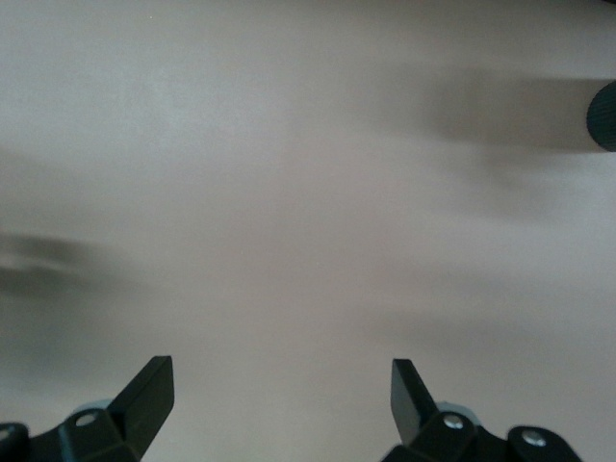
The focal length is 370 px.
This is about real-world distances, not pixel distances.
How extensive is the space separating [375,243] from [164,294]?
33.5 centimetres

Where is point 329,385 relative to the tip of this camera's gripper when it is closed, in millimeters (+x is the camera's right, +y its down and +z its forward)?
(41, 181, 421)

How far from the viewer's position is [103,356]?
60.2 centimetres

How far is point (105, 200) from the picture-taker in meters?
0.562

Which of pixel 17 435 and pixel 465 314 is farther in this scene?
pixel 465 314

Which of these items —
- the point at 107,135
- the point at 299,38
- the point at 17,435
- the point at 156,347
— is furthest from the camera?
the point at 156,347

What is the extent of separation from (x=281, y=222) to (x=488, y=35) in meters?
0.381

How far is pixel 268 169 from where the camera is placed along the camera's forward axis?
1.772 feet

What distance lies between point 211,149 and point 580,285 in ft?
1.880

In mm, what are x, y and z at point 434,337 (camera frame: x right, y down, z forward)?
(188, 159, 562)

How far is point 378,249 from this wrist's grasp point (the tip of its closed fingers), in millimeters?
401

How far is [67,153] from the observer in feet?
1.819

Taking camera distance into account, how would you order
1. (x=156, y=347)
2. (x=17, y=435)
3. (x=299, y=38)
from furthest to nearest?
(x=156, y=347), (x=299, y=38), (x=17, y=435)

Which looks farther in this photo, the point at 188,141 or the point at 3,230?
the point at 3,230

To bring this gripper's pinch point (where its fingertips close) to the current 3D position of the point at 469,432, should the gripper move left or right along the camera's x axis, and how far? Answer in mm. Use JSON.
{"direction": "right", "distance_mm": 54}

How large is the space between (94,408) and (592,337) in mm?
657

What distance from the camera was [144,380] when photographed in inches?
5.10

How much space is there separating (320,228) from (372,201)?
85 mm

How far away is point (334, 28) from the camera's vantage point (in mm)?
506

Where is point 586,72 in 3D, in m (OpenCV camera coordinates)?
(0.370, -0.214, 0.494)

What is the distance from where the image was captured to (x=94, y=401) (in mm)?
616

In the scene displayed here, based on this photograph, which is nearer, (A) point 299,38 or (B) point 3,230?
(A) point 299,38

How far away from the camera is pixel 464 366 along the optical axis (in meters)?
0.566

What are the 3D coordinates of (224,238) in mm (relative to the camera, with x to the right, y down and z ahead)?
(-129, 9, 560)

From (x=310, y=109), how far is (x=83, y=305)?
47.0cm

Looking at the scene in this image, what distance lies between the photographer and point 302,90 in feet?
1.708

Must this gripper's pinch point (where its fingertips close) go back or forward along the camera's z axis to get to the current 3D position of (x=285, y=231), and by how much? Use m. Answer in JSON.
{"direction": "forward", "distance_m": 0.388}
